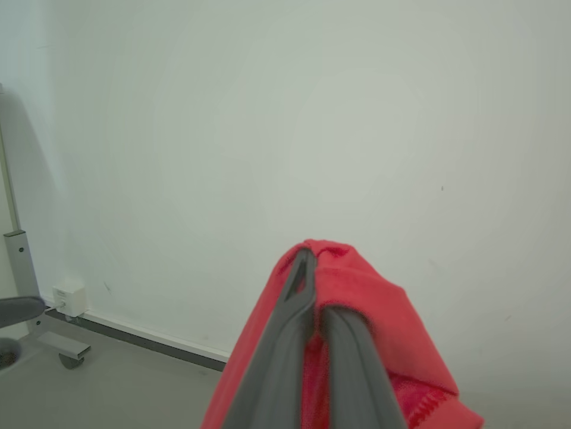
Query: Of the surface at (346, 108) and the wheeled grey stand leg at (60, 349), which is a longer way from the camera?
Result: wheeled grey stand leg at (60, 349)
Query: Camera-to-small white box at (69, 298) range in mm? Leave out the unit.
Result: 936
Query: What distance separates the wheeled grey stand leg at (60, 349) from the small white box at (69, 298) in mm? Leave out the unit.
Result: 170
Query: From where the camera stands, is the surface at (78, 364) or the surface at (365, 71) closer?
Result: surface at (365, 71)
